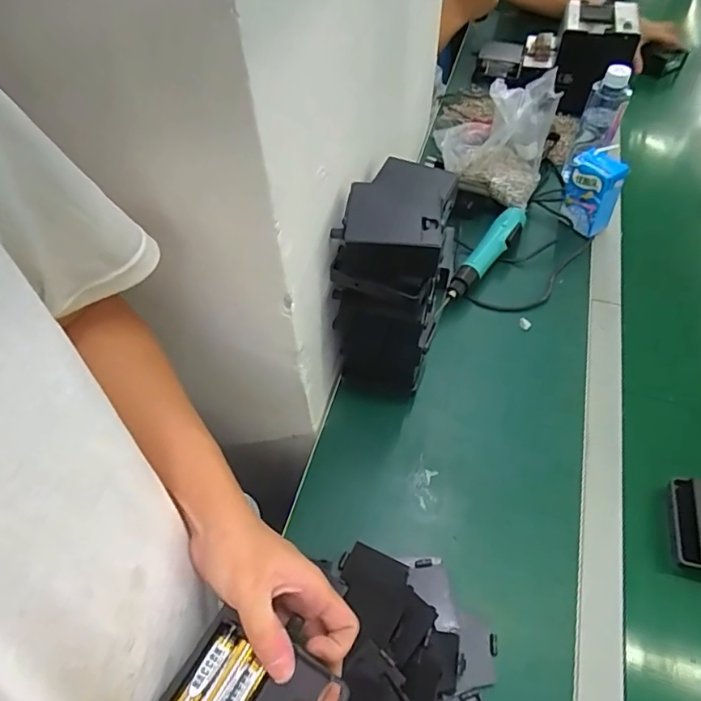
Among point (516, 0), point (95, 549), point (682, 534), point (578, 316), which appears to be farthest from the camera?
point (516, 0)

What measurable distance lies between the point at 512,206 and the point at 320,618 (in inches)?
26.11

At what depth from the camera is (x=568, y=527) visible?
1.778 ft

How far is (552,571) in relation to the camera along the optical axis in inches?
20.62

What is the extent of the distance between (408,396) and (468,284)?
0.649 feet

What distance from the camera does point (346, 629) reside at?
0.34 metres

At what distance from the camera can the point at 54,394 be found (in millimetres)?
267

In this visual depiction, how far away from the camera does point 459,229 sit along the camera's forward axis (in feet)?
2.63

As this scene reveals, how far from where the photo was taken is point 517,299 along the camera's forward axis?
2.389 feet

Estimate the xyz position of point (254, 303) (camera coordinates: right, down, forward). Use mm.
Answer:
(-83, -40, 448)

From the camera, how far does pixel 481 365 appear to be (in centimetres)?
67.9

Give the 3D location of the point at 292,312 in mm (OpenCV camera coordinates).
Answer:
(-50, -33, 443)

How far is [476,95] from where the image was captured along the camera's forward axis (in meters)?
1.05

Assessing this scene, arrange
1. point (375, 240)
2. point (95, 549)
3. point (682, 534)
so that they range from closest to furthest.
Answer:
point (95, 549)
point (375, 240)
point (682, 534)

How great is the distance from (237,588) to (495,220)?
640 mm

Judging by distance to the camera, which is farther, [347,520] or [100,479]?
[347,520]

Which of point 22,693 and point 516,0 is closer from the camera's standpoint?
point 22,693

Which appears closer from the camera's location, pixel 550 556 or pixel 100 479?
pixel 100 479

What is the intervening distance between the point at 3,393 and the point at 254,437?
0.42 meters

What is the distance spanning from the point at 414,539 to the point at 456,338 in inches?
10.91

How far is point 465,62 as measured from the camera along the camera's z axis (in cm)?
112.9

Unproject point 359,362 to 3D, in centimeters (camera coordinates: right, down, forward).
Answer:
(1.1, 1.4, 60.9)

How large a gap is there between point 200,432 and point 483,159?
0.67 metres
